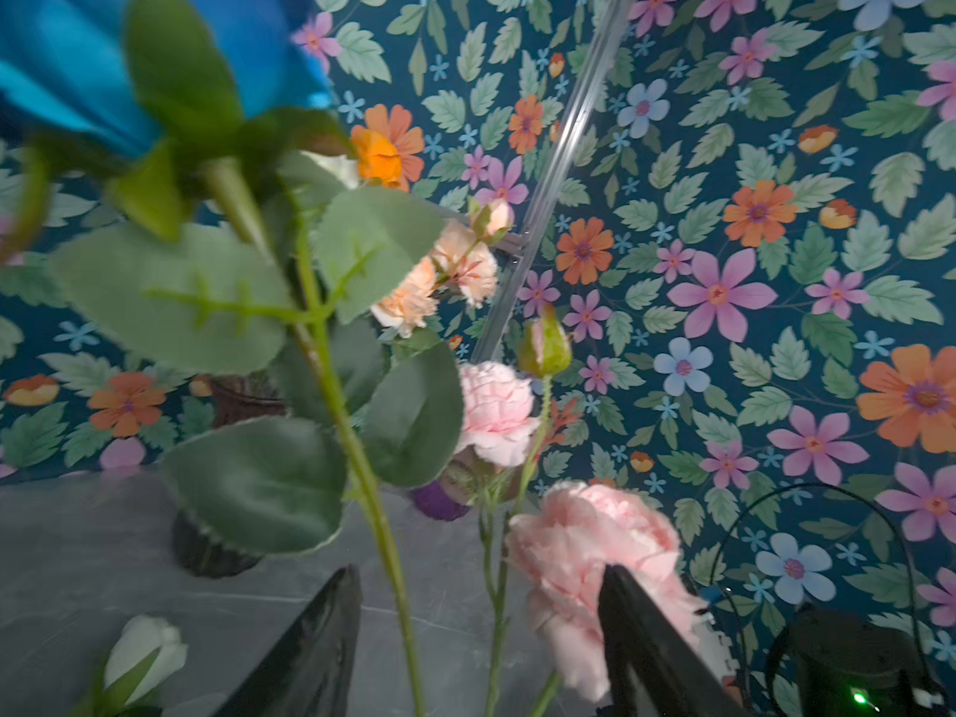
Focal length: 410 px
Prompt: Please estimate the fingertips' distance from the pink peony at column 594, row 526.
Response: 7.8 cm

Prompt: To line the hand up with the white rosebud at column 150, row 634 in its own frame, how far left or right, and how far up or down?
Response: left by 26.8 cm, down by 24.7 cm

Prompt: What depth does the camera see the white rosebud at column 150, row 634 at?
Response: 32.9 cm

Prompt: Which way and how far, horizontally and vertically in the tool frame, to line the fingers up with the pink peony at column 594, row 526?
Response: right by 4.4 cm, down by 3.7 cm

